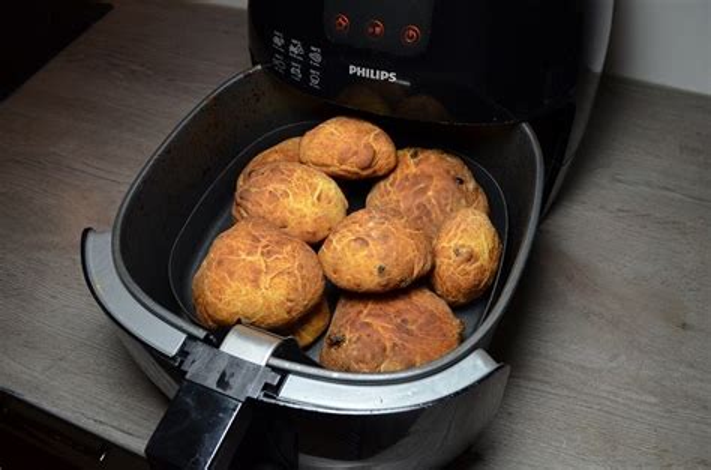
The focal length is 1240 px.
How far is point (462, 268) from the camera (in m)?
0.731
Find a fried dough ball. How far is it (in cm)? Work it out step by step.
Location: (390, 332)
Edges: (324, 343), (459, 320)
Apparent size = sqrt((459 - 324)**2 + (343 - 320)**2) = 137 px
Actual size ~ 7.8 cm
Distance = focal length * actual size / apparent size = 1240 * 7.8 / 137 = 70.6 cm
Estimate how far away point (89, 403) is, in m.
0.772
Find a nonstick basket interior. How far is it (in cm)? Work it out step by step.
Location: (354, 191)
Edges: (180, 230), (507, 218)
Apparent size = sqrt((507 - 180)**2 + (230 - 218)**2) = 327 px
Actual size ~ 21.2 cm
Distance = focal length * actual size / apparent size = 1240 * 21.2 / 327 = 80.4 cm
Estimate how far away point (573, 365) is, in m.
0.800
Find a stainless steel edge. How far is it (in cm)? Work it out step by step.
Location: (386, 392)
Edges: (279, 400), (501, 367)
Apparent size = sqrt((501 - 279)**2 + (400 - 367)**2) = 224 px
Actual size ~ 11.3 cm
Distance = focal length * actual size / apparent size = 1240 * 11.3 / 224 = 62.6 cm
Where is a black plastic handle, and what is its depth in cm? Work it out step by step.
Location: (207, 410)
Edges: (168, 469), (242, 359)
Apparent size = sqrt((242 - 168)**2 + (469 - 359)**2) = 133 px
Actual size ~ 6.5 cm
Distance = focal length * actual size / apparent size = 1240 * 6.5 / 133 = 60.6 cm
